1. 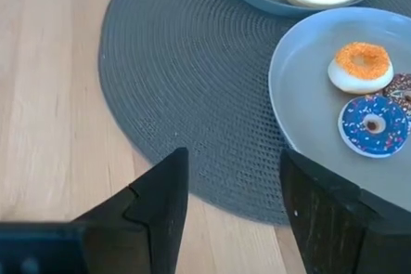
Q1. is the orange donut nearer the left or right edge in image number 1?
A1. Right.

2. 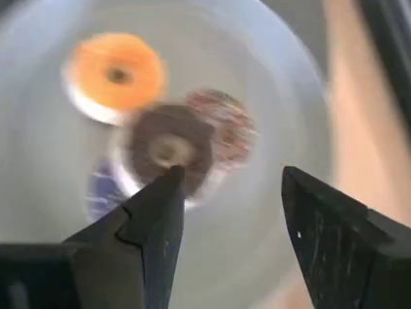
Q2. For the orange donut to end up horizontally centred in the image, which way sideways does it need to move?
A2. Right.

